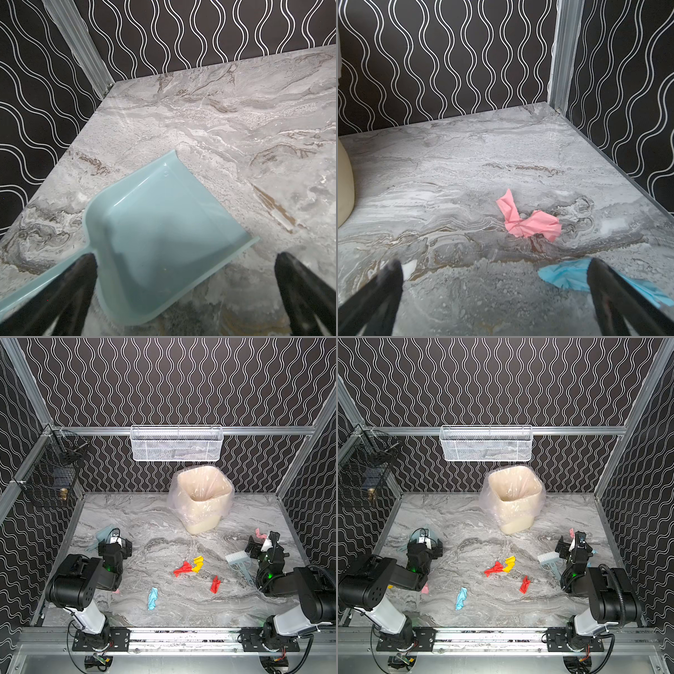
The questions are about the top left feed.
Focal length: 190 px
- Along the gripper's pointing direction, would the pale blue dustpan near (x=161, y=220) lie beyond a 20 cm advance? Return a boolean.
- False
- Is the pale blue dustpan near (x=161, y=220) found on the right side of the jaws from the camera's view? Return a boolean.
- False
